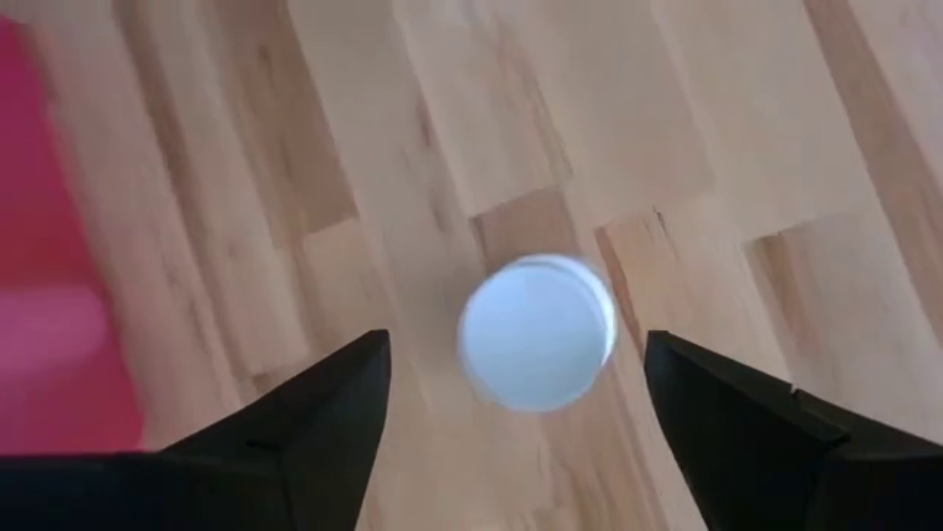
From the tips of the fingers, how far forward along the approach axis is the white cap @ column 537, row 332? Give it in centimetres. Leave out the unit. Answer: 0.6
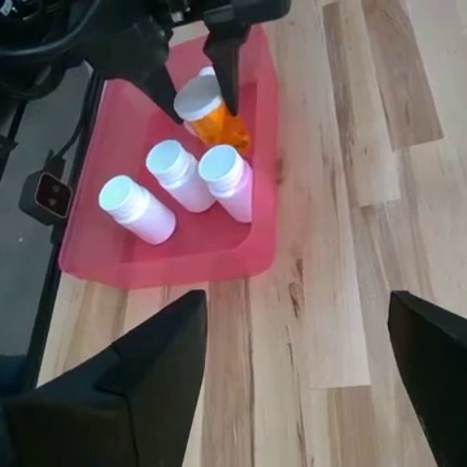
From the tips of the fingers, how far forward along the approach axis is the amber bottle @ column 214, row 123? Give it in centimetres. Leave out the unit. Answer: 26.0
